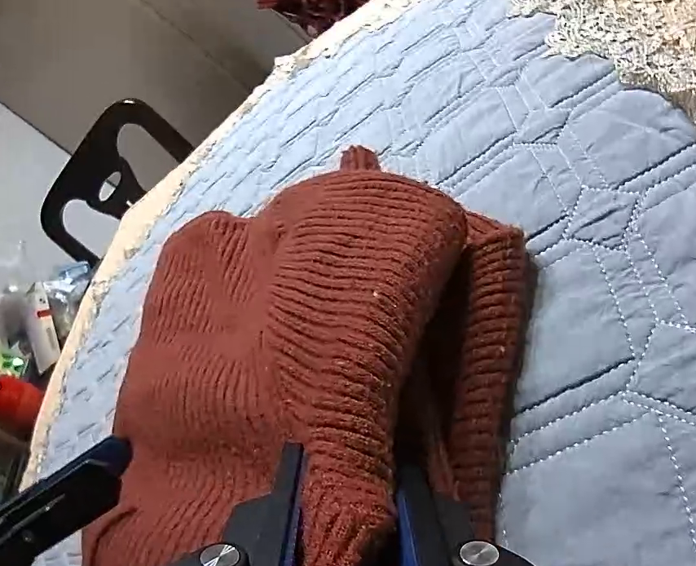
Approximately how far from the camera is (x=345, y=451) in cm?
10.3

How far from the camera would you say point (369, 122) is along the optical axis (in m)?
0.298

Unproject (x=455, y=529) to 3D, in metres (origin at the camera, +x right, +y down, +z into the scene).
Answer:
(0.020, 0.045, 0.083)

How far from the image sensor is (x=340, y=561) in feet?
0.270

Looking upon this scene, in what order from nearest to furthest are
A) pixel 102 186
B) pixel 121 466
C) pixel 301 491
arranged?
pixel 301 491 < pixel 121 466 < pixel 102 186

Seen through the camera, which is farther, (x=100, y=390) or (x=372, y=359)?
(x=100, y=390)

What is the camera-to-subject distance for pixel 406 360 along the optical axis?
11.5 centimetres

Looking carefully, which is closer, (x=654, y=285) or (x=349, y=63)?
(x=654, y=285)

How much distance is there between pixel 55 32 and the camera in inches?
39.03

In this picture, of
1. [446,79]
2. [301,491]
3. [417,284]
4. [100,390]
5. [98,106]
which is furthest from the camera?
[98,106]

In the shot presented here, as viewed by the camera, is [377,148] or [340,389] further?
[377,148]

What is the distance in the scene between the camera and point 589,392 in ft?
0.359

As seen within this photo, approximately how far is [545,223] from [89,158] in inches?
38.08

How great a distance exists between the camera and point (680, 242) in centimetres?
11.3

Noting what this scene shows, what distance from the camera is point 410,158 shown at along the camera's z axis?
0.774 feet

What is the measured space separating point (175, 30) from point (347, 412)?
1.185 metres

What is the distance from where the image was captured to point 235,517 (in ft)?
0.293

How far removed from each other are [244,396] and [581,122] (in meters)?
0.148

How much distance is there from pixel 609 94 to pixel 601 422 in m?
0.125

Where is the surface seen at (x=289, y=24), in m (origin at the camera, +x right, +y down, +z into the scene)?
(-0.162, -0.744, 1.309)

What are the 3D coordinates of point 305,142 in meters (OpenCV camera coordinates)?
(-0.030, -0.102, 0.354)

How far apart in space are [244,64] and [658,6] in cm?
108.4

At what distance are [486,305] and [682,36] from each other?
0.142 meters
